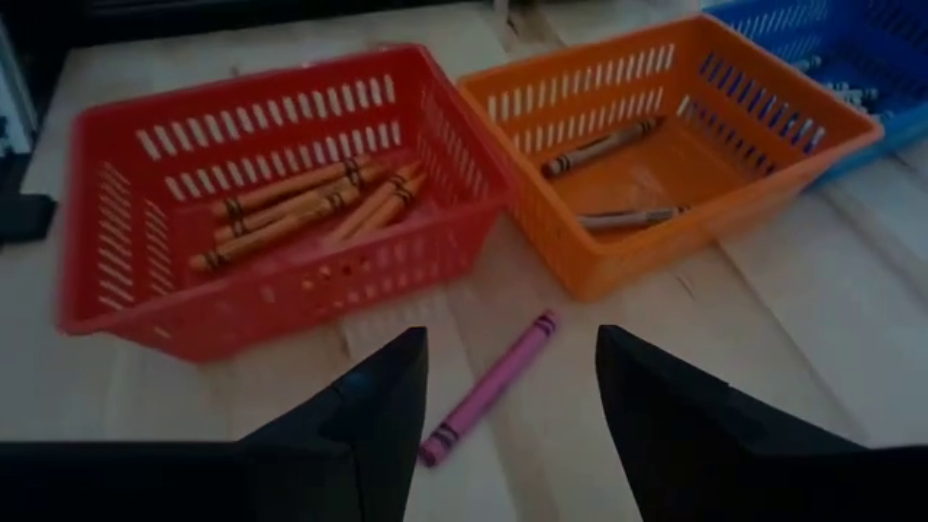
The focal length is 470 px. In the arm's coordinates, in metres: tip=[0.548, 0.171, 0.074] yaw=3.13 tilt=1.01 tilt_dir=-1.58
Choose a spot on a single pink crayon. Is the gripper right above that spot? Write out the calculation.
Single pink crayon: at (486, 387)
Going straight down, the gripper lands at: (496, 445)
Error right in the picture ≈ -0.003 m
Error up in the picture ≈ 0.021 m
Picture right, in the arm's axes = (cos(yaw), sin(yaw)) = (cos(3.13), sin(3.13)) = (-1.000, 0.012)
Picture up, in the arm's axes = (-sin(yaw), cos(yaw)) = (-0.012, -1.000)
Move = error right · picture right + error up · picture up = -0.003 · (-1.000, 0.012) + 0.021 · (-0.012, -1.000) = (0.003, -0.021) m
Target = tip + move = (0.548, 0.171) + (0.003, -0.021) = (0.551, 0.150) m
Length of the move = √(0.003² + (-0.021)²) = 0.021 m
Lined up (within 0.02 m)? 0.021 ≥ 0.02, so no
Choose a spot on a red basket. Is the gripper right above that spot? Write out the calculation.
Red basket: at (277, 218)
Going straight down, the gripper lands at: (496, 445)
Error right in the picture ≈ -0.102 m
Error up in the picture ≈ 0.100 m
Picture right, in the arm's axes = (cos(yaw), sin(yaw)) = (cos(3.13), sin(3.13)) = (-1.000, 0.012)
Picture up, in the arm's axes = (-sin(yaw), cos(yaw)) = (-0.012, -1.000)
Move = error right · picture right + error up · picture up = -0.102 · (-1.000, 0.012) + 0.100 · (-0.012, -1.000) = (0.101, -0.101) m
Target = tip + move = (0.548, 0.171) + (0.101, -0.101) = (0.649, 0.070) m
Length of the move = √(0.101² + (-0.101)²) = 0.143 m
Lined up (within 0.02 m)? 0.143 ≥ 0.02, so no
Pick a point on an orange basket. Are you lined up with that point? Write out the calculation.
Orange basket: at (659, 145)
Going straight down, the gripper lands at: (496, 445)
Error right in the picture ≈ 0.100 m
Error up in the picture ≈ 0.170 m
Picture right, in the arm's axes = (cos(yaw), sin(yaw)) = (cos(3.13), sin(3.13)) = (-1.000, 0.012)
Picture up, in the arm's axes = (-sin(yaw), cos(yaw)) = (-0.012, -1.000)
Move = error right · picture right + error up · picture up = 0.100 · (-1.000, 0.012) + 0.170 · (-0.012, -1.000) = (-0.102, -0.169) m
Target = tip + move = (0.548, 0.171) + (-0.102, -0.169) = (0.446, 0.002) m
Length of the move = √((-0.102)² + (-0.169)²) = 0.197 m
Lined up (within 0.02 m)? 0.197 ≥ 0.02, so no
